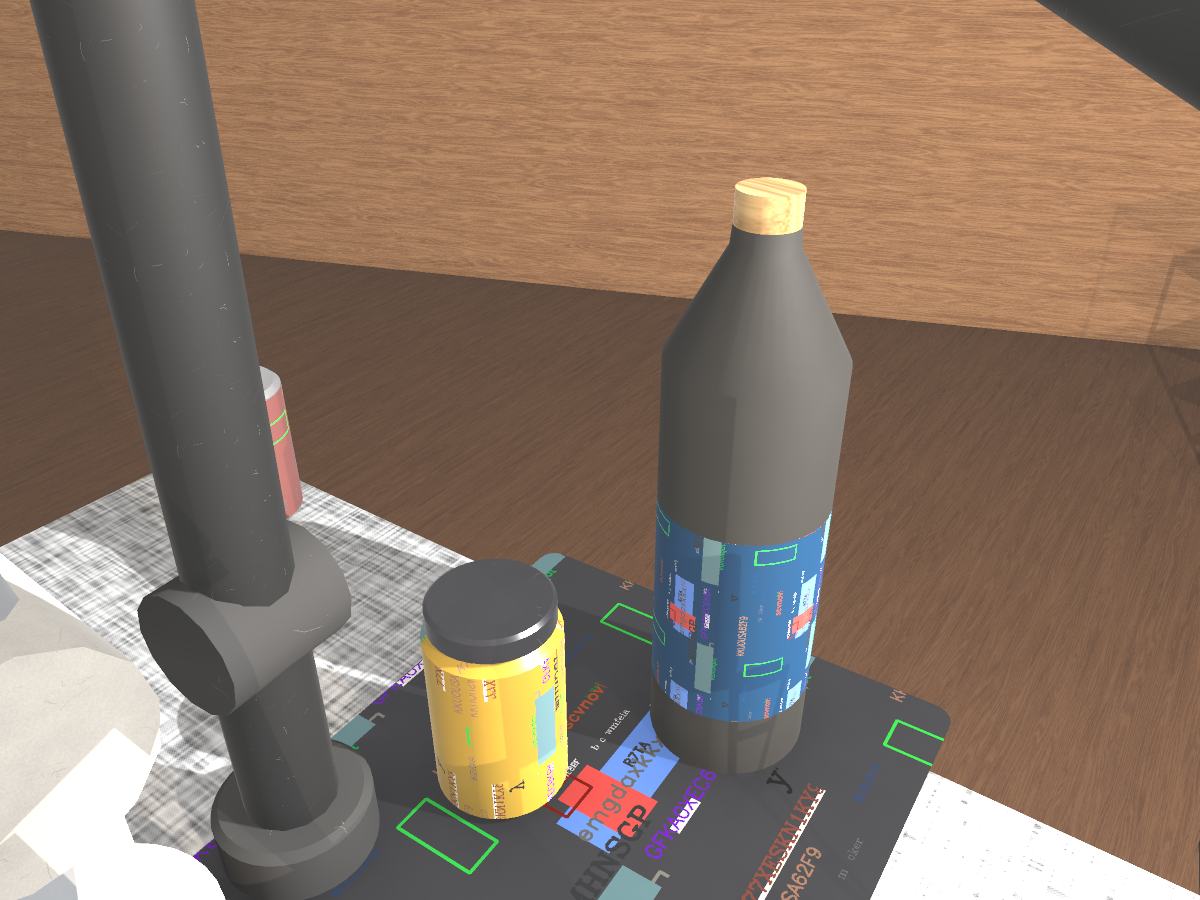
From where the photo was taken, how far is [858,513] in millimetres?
1919

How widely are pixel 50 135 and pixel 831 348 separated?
3.516m

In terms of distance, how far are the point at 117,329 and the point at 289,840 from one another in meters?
0.257

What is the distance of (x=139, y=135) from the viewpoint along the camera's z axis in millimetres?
293

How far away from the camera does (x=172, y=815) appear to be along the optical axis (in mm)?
512

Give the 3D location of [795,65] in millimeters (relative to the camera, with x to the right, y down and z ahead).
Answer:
(501, -985, 2488)

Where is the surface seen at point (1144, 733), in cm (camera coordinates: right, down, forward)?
(80.1, 41.7, 142.8)

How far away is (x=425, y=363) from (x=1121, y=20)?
2.412 meters

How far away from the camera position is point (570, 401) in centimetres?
232.7

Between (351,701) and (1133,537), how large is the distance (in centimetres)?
171.9

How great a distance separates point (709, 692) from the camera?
0.507 m

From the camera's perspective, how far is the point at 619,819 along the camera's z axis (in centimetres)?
50.8

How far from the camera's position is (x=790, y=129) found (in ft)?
8.428

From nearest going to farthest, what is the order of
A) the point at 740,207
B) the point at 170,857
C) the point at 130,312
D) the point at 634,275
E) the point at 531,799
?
1. the point at 130,312
2. the point at 740,207
3. the point at 170,857
4. the point at 531,799
5. the point at 634,275

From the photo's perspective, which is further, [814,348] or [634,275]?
[634,275]

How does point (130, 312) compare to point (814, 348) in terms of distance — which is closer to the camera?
point (130, 312)

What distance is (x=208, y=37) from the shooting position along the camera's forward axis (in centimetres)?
288.1
